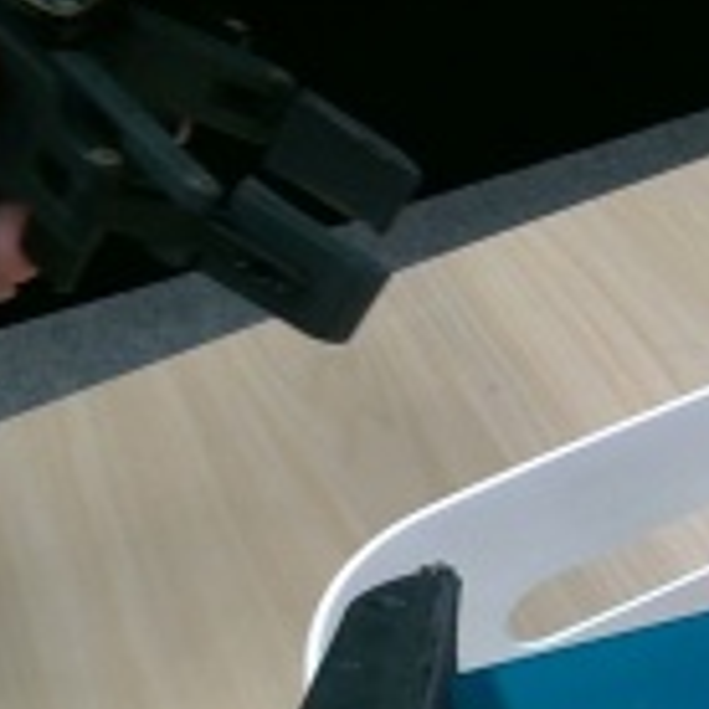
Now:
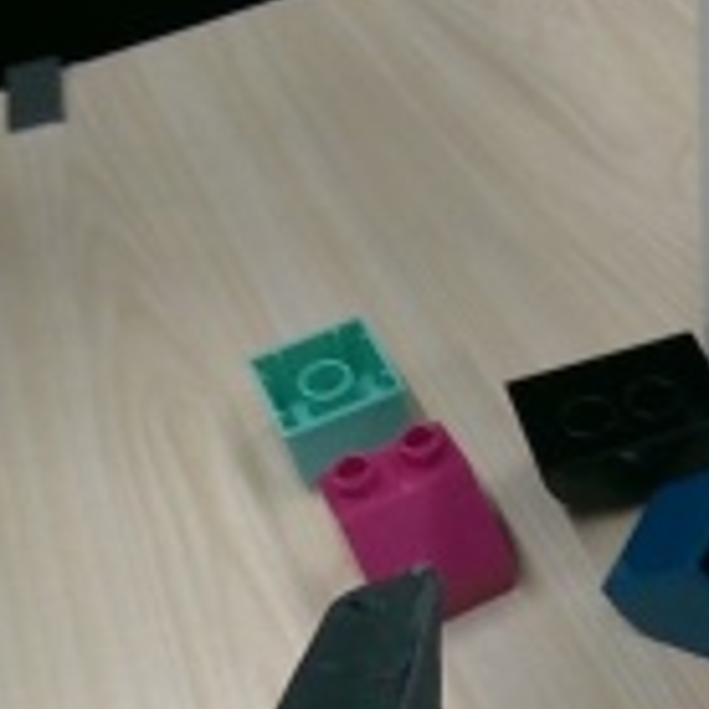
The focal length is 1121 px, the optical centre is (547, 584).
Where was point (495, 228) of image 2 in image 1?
[288, 690]
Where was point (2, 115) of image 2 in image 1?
out of view
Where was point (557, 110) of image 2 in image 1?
[359, 542]
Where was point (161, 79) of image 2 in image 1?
[1, 473]
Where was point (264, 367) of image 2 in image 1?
out of view
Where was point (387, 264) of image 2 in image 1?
out of view
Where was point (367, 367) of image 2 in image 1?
out of view
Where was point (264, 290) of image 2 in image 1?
out of view
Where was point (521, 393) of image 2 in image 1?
out of view
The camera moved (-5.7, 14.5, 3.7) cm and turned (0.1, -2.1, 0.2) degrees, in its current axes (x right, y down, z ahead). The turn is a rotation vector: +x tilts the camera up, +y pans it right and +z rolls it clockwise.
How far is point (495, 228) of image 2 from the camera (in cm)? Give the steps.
Same point in image 1: (288, 690)
Lens distortion: small
Without the rotation = (288, 690) rotated by (-0.1, 2.1, -0.2) degrees = (331, 692)
Shift in y = 692 − 228 = 464 px
Pixels from centre = 692 − 584 = 108 px
Depth = (focal length × move down − pixels from centre × move ahead) ÷ shift = (1121 × 14.5 − 108 × 3.7) ÷ 464 = (16254.5 − 399.6) ÷ 464 = 15854.9 ÷ 464 = 34.2 cm
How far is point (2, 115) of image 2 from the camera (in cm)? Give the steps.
Same point in image 1: out of view, so can't triangulate
Depth by eye ≈ 40.8 cm
